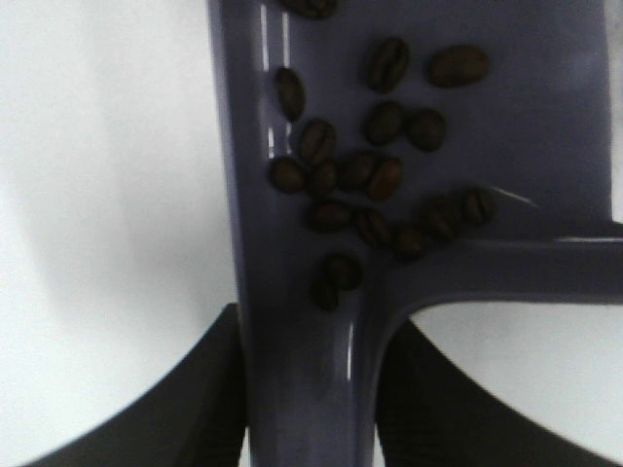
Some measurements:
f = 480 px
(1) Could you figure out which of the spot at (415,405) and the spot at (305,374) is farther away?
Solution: spot at (305,374)
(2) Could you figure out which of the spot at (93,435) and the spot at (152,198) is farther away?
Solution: spot at (152,198)
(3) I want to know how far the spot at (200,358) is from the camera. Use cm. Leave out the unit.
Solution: 9.0
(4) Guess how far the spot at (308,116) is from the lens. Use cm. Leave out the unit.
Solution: 10.3
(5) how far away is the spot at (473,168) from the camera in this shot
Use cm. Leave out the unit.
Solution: 10.5
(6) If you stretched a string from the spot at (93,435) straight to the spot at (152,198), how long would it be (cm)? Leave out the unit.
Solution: 6.1
